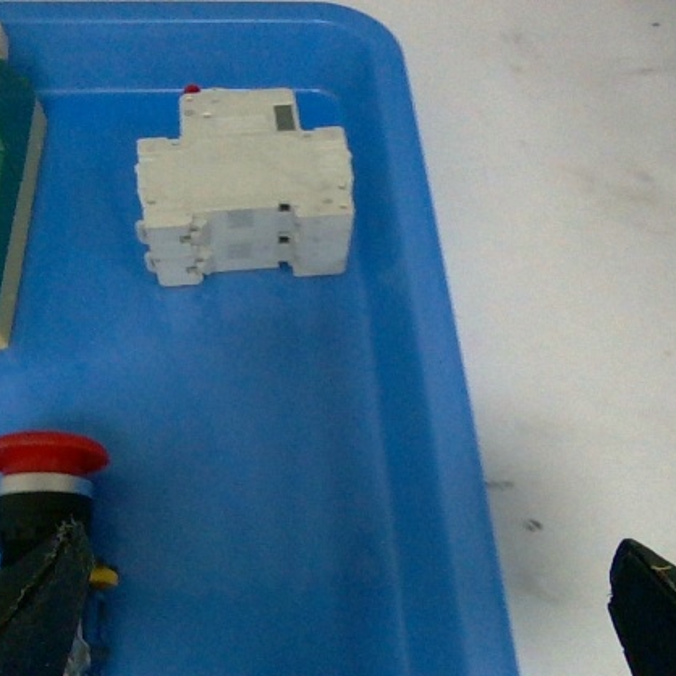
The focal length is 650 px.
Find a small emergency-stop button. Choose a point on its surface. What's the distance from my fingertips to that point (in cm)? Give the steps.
Where the fingertips would meet: pixel (337, 533), depth ≈ 10.2 cm
Small emergency-stop button: pixel (44, 458), depth ≈ 18.4 cm
Ahead = object depth − fingertip depth = 18.4 − 10.2 = 8.2 cm
Right of the fingertips ≈ -7.6 cm
Down from the fingertips ≈ -0.4 cm
Total distance = √(ahead² + right² + down²) = √(8.2² + (-7.6)² + (-0.4)²) = 11.2 cm
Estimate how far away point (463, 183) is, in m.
0.286
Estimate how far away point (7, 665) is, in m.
0.077
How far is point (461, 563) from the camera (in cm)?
18.0
